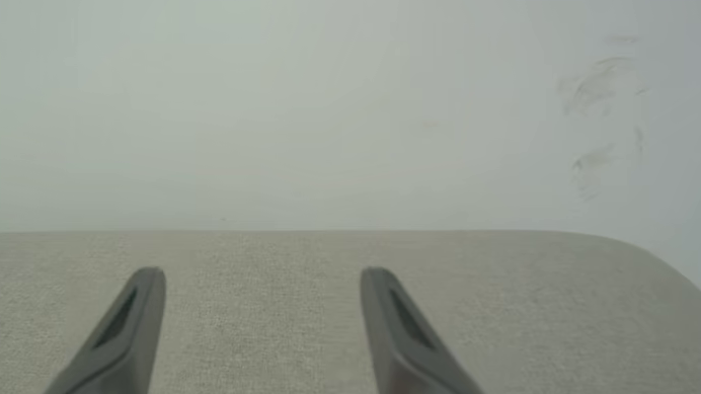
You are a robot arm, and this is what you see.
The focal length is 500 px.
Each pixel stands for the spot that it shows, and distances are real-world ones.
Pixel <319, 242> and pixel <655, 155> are 18 inches apart.
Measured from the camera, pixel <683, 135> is 27 inches away.
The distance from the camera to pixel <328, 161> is 26 inches.
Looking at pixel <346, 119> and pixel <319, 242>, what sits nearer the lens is pixel <319, 242>.
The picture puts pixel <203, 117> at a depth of 25 inches.
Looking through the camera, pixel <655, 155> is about 27 inches away.
